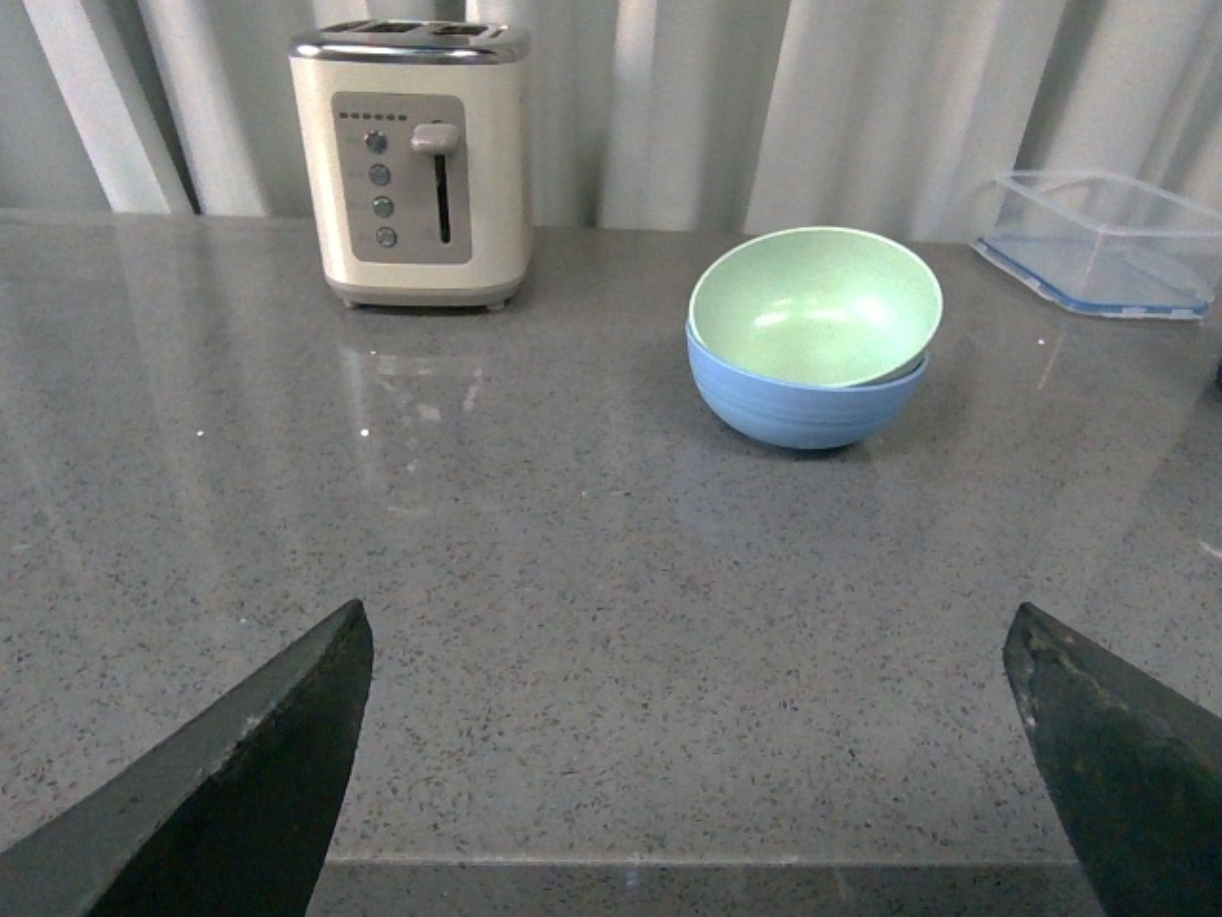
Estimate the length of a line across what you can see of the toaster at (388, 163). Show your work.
Physical span ≈ 14.4 cm
Edge pixels: (308, 165), (526, 161)
Span in pixels = √((526 − 308)² + (165 − 161)²) = 218 px
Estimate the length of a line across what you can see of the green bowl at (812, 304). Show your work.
Physical span ≈ 13.2 cm
Edge pixels: (690, 306), (942, 306)
Span in pixels = 942 − 690 = 252 px
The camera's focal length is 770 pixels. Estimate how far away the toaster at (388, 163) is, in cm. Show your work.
Distance = focal length × physical span / span in pixels = 770 × 14.4 / 218 = 50.9 cm
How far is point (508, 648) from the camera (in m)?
0.296
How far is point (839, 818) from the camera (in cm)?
24.0
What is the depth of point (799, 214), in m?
0.779
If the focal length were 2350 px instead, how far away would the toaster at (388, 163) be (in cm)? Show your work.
Distance = focal length × physical span / span in pixels = 2350 × 14.4 / 218 = 155.2 cm
